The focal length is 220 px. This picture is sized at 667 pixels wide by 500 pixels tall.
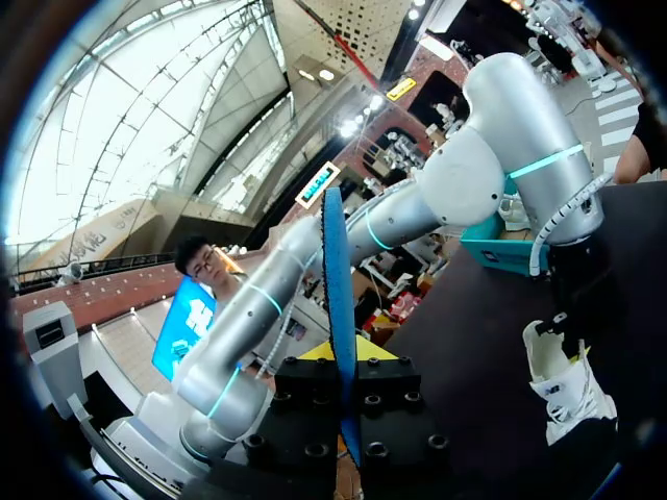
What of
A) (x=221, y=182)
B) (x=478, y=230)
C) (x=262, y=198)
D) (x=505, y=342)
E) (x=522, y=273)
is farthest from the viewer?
(x=262, y=198)

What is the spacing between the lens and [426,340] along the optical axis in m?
0.69

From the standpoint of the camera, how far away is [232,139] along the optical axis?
480.9cm

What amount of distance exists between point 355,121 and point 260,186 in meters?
3.73

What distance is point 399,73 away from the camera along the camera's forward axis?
4.35m

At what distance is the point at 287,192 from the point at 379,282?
5.86m

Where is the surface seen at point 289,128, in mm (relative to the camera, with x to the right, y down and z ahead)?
(-1889, -4052, 5942)

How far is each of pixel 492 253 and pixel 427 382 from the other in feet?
1.40

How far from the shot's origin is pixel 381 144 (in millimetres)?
5922

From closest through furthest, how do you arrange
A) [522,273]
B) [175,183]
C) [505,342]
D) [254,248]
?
1. [505,342]
2. [522,273]
3. [175,183]
4. [254,248]

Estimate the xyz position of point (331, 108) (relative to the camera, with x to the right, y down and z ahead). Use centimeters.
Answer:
(-50.2, -440.0, 547.3)

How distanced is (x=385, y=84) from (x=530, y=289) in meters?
6.55

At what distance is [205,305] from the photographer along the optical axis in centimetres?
114.0

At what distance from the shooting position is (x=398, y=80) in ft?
14.71

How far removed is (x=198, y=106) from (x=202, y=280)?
4898 millimetres

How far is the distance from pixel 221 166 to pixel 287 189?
277.0cm

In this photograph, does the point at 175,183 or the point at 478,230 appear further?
the point at 175,183

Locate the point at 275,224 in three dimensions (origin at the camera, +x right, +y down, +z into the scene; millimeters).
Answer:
(-2620, -1141, 7519)

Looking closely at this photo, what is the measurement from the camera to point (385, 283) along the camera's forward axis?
2750 millimetres

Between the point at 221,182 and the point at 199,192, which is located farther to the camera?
the point at 221,182

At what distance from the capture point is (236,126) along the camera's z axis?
15.012ft

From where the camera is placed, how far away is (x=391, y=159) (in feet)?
15.78
